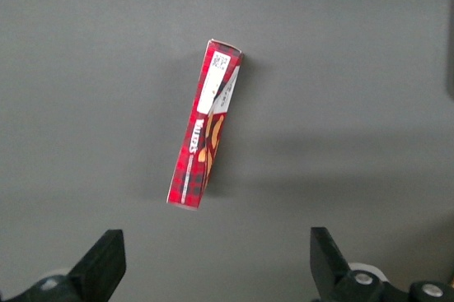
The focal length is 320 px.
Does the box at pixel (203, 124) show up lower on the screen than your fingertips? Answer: No
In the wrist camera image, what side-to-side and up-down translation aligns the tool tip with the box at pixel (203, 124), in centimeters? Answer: Left 2.9 centimeters, then up 1.9 centimeters
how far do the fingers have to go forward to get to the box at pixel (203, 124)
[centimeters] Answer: 23.0 centimeters
